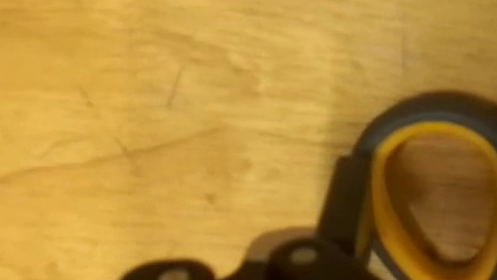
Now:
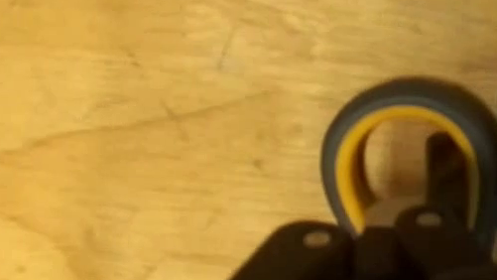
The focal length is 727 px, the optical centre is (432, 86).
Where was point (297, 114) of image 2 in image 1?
[246, 150]
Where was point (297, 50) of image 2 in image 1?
[243, 87]
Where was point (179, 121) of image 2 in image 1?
[133, 157]
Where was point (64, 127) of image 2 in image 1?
[25, 164]
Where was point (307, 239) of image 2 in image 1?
on the gripper
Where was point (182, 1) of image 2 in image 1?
[130, 42]
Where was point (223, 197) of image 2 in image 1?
[180, 230]
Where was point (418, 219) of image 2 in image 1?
on the gripper
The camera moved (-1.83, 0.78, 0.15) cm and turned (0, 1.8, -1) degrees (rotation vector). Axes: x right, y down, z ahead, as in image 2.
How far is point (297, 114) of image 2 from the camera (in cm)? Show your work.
Same point in image 1: (246, 150)
Lens distortion: small
Corrected for the turn = (246, 150) rotated by (0, -1.8, 1) degrees = (220, 147)
Shift in x = 220 - 297 = -77 px
Pixels from centre = 220 - 432 = -212 px
Depth = (focal length * move right - pixels from centre * move ahead) / shift = (727 * (-1.83) - (-212) * 0.15) / (-77) = (-1330.41 - (-31.8)) / (-77) = -1298.61 / (-77) = 16.9 cm
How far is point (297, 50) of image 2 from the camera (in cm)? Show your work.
Same point in image 1: (243, 87)
Lens distortion: small
Corrected for the turn = (243, 87) rotated by (0, -1.8, 1) degrees = (218, 83)
Shift in x = 218 - 297 = -79 px
Pixels from centre = 218 - 432 = -214 px
Depth = (focal length * move right - pixels from centre * move ahead) / shift = (727 * (-1.83) - (-214) * 0.15) / (-79) = (-1330.41 - (-32.1)) / (-79) = -1298.31 / (-79) = 16.4 cm
